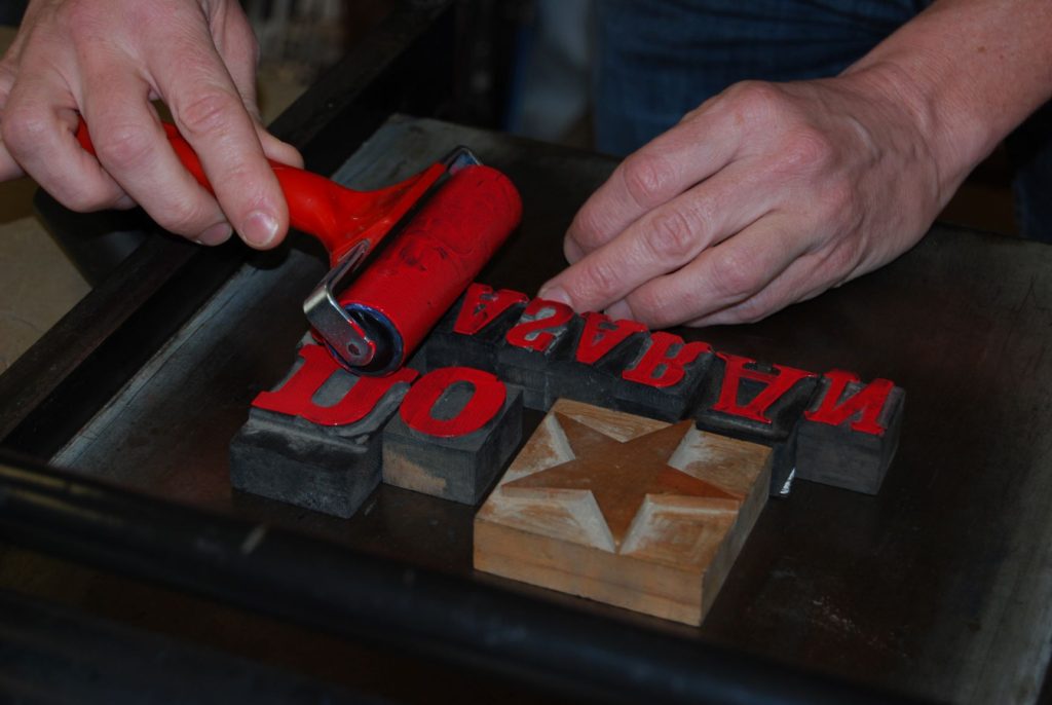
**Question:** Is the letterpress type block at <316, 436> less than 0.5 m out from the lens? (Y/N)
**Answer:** N

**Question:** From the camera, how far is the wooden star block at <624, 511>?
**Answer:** ~0.640 m

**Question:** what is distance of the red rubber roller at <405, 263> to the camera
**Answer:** ~0.708 m

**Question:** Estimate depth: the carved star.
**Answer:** ~0.657 m

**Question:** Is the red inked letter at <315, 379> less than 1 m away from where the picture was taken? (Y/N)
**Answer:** Y

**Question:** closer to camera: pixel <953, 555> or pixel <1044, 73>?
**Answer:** pixel <953, 555>

